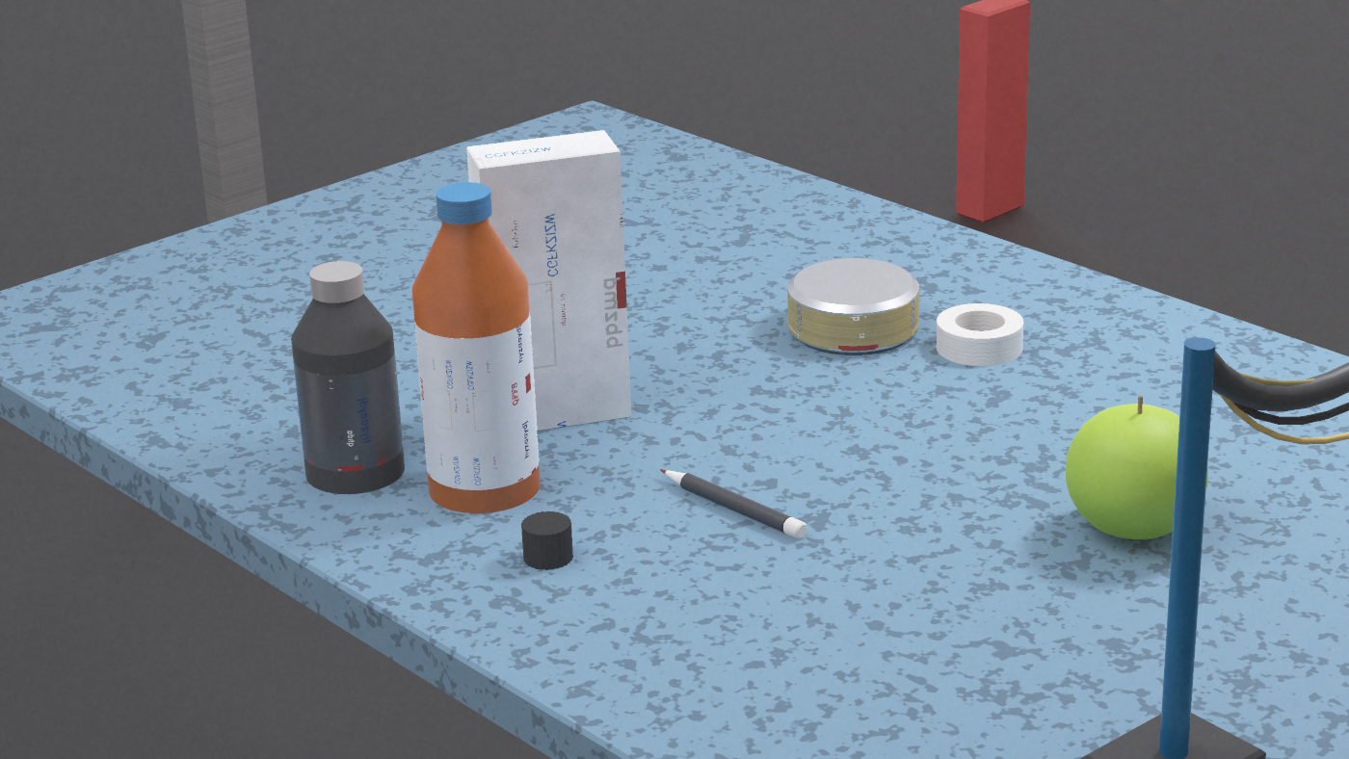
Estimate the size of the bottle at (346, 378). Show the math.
Physical span ≈ 13.5 cm
Edge pixels: (335, 261), (357, 493)
Span in pixels = √((357 - 335)² + (493 - 261)²) = 233 px
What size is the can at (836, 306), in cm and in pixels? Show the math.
Physical span ≈ 8.3 cm
Edge pixels: (787, 306), (918, 306)
Span in pixels = 918 - 787 = 131 px
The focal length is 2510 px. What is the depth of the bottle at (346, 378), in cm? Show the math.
Depth = focal length × physical span / span in pixels = 2510 × 13.5 / 233 = 145.4 cm
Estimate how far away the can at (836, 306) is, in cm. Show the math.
Depth = focal length × physical span / span in pixels = 2510 × 8.3 / 131 = 159.0 cm
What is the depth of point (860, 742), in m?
1.20
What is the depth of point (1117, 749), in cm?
116.2
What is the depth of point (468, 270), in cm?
136.8
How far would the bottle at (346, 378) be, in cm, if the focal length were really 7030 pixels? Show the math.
Depth = focal length × physical span / span in pixels = 7030 × 13.5 / 233 = 407.3 cm
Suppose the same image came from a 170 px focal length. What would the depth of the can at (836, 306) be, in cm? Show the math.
Depth = focal length × physical span / span in pixels = 170 × 8.3 / 131 = 10.8 cm
